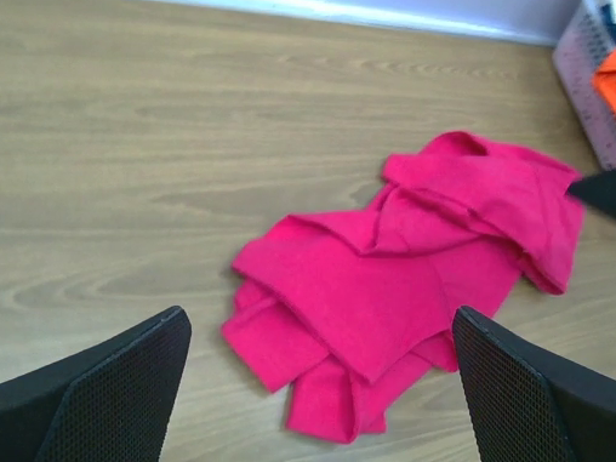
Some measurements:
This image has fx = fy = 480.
What distance is the point at [110, 41] from the camera at? Use millimeters. Tell me briefly.
Its depth is about 479 mm.
What depth would a depth sensor at the camera report for the point at [61, 312]? Use millimeters. Tell me briefly.
367 mm from the camera.
The point at [320, 451] is less than 500 mm from camera, true? Answer yes or no.
yes
Can you tell how far the point at [467, 344] is from the camera? Use millimeters. Tell me briefly.
It's 132 mm away.
Let me check the distance from the point at [602, 423] to the point at [61, 312]. Use millimeters. Tell me briefly.
Roughly 382 mm in a straight line.
Work out how far the point at [602, 201] is from the camera's viewpoint. Use millimeters. Tell me briefly.
That's 311 mm.
What's the range from the camera to the point at [602, 423]? Use millimeters. Tell me briefly.
62 mm or so.
